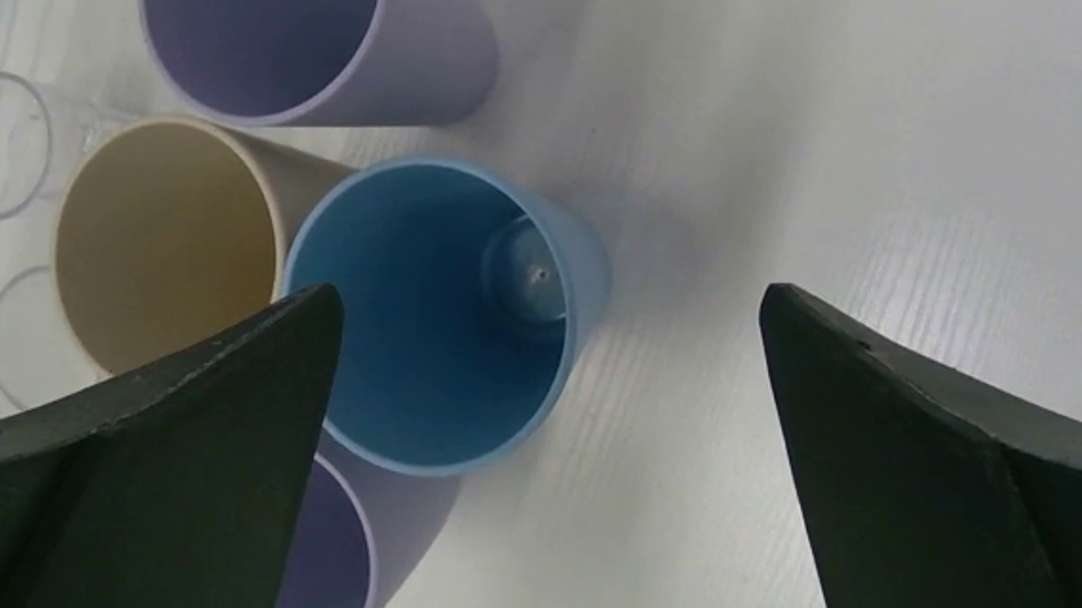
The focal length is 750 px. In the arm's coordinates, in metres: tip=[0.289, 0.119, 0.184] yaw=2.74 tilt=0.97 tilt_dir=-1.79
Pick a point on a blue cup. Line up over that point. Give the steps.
Blue cup: at (474, 285)
Where the gripper would land: (654, 273)
Offset right in the image ≈ -0.076 m
Offset up in the image ≈ -0.006 m
Image right, in the arm's axes = (cos(yaw), sin(yaw)) = (cos(2.74), sin(2.74)) = (-0.920, 0.391)
Image up, in the arm's axes = (-sin(yaw), cos(yaw)) = (-0.391, -0.920)
Move = offset right × image right + offset up × image up = -0.076 × (-0.920, 0.391) + (-0.006) × (-0.391, -0.920) = (0.072, -0.024) m
Goal = tip + move = (0.289, 0.119) + (0.072, -0.024) = (0.361, 0.095) m
Length of the move = √(0.072² + (-0.024)²) = 0.076 m
Lined up before the move (within 0.02 m)? 0.076 ≥ 0.02, so no
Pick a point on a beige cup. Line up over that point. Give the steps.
Beige cup: at (181, 217)
Where the gripper would land: (654, 273)
Offset right in the image ≈ -0.158 m
Offset up in the image ≈ 0.020 m
Image right, in the arm's axes = (cos(yaw), sin(yaw)) = (cos(2.74), sin(2.74)) = (-0.920, 0.391)
Image up, in the arm's axes = (-sin(yaw), cos(yaw)) = (-0.391, -0.920)
Move = offset right × image right + offset up × image up = -0.158 × (-0.920, 0.391) + 0.020 × (-0.391, -0.920) = (0.138, -0.080) m
Goal = tip + move = (0.289, 0.119) + (0.138, -0.080) = (0.427, 0.039) m
Length of the move = √(0.138² + (-0.080)²) = 0.160 m
Lined up before the move (within 0.02 m)? 0.160 ≥ 0.02, so no
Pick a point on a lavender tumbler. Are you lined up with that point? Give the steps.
Lavender tumbler: at (295, 4)
Where the gripper would land: (654, 273)
Offset right in the image ≈ -0.126 m
Offset up in the image ≈ 0.101 m
Image right, in the arm's axes = (cos(yaw), sin(yaw)) = (cos(2.74), sin(2.74)) = (-0.920, 0.391)
Image up, in the arm's axes = (-sin(yaw), cos(yaw)) = (-0.391, -0.920)
Move = offset right × image right + offset up × image up = -0.126 × (-0.920, 0.391) + 0.101 × (-0.391, -0.920) = (0.076, -0.142) m
Goal = tip + move = (0.289, 0.119) + (0.076, -0.142) = (0.365, -0.023) m
Length of the move = √(0.076² + (-0.142)²) = 0.161 m
Lined up (within 0.02 m)? 0.161 ≥ 0.02, so no
